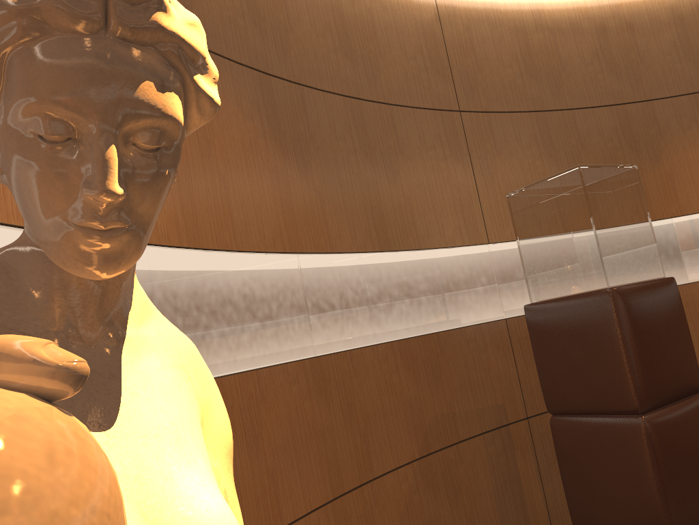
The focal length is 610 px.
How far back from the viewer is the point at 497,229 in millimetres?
3265

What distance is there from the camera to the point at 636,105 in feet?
12.3

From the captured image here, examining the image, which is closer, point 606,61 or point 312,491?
point 312,491

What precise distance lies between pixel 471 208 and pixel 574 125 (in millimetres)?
980

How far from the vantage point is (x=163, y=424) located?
514 millimetres

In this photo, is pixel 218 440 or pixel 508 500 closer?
pixel 218 440

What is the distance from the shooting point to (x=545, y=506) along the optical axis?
3.03 metres

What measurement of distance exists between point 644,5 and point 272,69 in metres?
2.72

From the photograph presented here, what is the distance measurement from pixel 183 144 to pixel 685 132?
10.5 feet

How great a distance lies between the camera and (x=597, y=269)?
2.38 m

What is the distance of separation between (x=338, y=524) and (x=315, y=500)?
6.1 inches

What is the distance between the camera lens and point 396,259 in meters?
2.81

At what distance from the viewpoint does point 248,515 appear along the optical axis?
183 centimetres

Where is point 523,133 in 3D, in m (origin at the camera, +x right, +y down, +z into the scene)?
(1.01, -0.74, 3.49)

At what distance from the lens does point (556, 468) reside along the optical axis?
3.12m

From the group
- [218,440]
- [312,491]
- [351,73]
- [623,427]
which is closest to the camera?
[218,440]

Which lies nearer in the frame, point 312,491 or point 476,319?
point 312,491

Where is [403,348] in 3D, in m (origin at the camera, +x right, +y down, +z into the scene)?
(0.24, 0.39, 2.70)

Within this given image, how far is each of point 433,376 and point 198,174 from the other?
145 centimetres

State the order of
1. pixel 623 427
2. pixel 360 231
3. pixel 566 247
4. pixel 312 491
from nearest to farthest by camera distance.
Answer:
pixel 312 491 < pixel 623 427 < pixel 566 247 < pixel 360 231

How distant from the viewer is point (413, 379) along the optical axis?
2702 millimetres

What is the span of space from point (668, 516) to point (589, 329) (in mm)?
717

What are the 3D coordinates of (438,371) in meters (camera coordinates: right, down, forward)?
(0.42, 0.51, 2.82)
